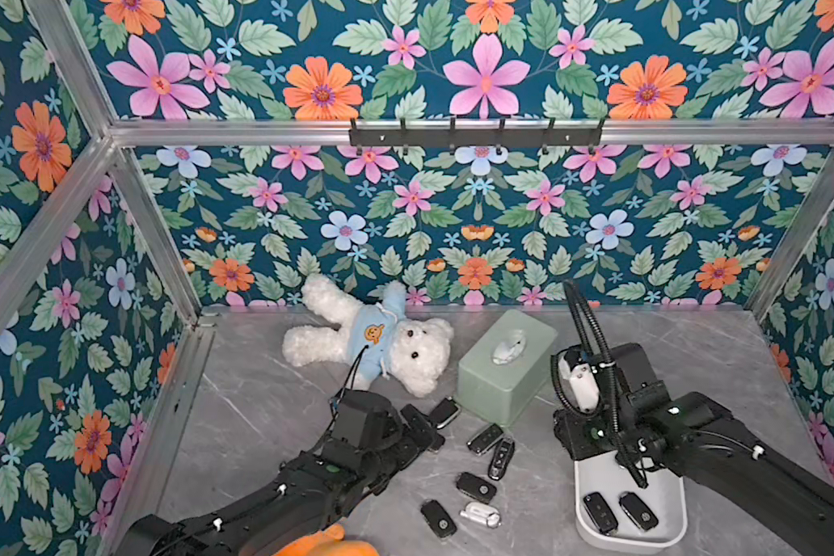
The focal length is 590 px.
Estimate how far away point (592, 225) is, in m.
1.113
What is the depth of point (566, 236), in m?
1.136
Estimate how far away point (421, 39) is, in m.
0.849
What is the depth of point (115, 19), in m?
0.829
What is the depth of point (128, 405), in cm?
105.4
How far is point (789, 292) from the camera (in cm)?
116.6
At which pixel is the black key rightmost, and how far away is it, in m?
(634, 507), 0.937 m
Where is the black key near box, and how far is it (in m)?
(603, 517), 0.921 m
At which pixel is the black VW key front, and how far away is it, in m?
(441, 525), 0.919 m
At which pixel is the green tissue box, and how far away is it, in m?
(511, 359), 1.048 m
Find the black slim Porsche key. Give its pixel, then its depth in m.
(503, 452), 0.996 m
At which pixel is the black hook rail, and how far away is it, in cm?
(503, 137), 93.3 cm
